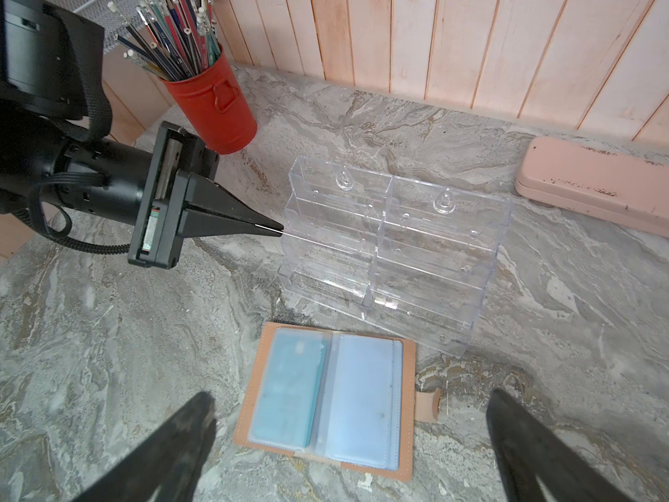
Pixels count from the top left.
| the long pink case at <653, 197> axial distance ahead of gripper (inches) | 8.5 |
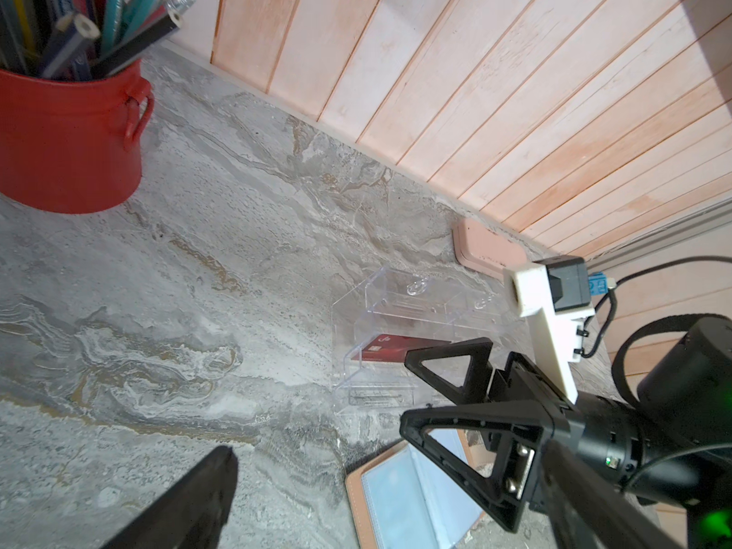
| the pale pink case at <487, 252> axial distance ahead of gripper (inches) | 15.1 |
